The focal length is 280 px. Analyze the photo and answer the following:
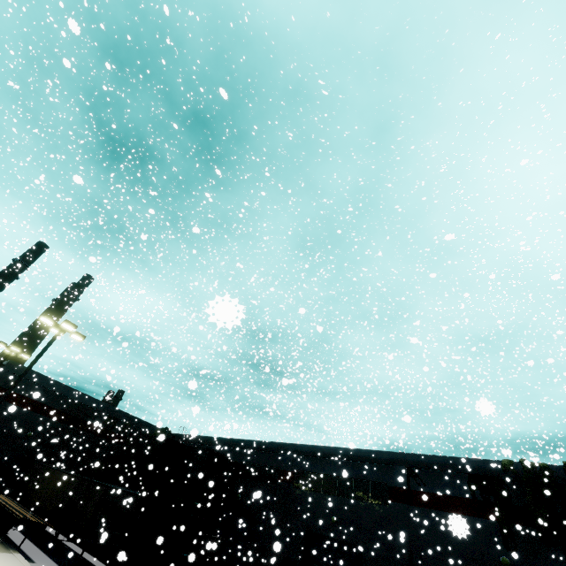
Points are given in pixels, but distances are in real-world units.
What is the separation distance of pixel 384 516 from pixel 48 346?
2572 cm

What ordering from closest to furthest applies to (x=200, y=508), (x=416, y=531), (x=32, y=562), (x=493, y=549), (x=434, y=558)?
(x=32, y=562) < (x=493, y=549) < (x=434, y=558) < (x=416, y=531) < (x=200, y=508)

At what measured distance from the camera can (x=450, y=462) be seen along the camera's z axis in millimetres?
19109

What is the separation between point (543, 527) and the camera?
16891mm

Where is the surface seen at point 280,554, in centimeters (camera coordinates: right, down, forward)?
(-19, 2282, 2383)

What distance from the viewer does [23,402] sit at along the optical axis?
30.0 m

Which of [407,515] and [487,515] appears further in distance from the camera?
[407,515]

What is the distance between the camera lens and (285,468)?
28.2 meters

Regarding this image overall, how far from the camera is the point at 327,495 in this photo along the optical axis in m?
24.6

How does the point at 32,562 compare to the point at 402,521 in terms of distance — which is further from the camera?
the point at 402,521

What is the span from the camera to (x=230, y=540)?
27234 mm

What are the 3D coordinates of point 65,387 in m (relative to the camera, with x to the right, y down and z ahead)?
(-25.25, 12.19, 32.91)

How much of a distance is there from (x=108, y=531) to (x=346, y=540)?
55.6 feet

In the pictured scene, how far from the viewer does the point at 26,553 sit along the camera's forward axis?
16.7 metres

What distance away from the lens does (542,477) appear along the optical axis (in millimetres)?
18000

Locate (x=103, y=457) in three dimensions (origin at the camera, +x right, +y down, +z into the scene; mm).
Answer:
(-21753, 21216, 34375)

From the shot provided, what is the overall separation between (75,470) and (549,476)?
43619 mm

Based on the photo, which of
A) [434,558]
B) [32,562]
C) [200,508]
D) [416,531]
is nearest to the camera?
[32,562]

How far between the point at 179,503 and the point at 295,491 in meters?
11.3

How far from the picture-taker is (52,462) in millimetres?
30641

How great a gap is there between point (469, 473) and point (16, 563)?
27.0 metres

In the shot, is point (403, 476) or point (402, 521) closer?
point (402, 521)

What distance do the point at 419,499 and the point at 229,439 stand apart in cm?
2171
